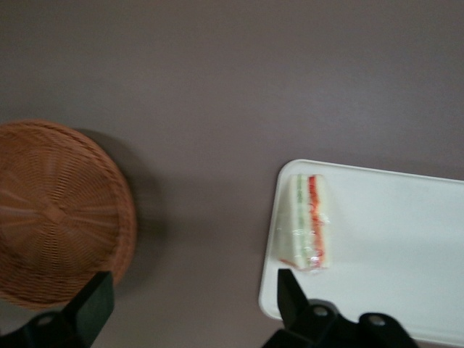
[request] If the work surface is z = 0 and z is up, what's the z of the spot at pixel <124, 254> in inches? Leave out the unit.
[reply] 2.0
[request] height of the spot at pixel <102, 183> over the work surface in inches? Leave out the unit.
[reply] 0.6
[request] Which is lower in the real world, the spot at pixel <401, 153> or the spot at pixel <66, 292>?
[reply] spot at pixel <401, 153>
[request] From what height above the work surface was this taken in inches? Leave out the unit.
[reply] 17.3
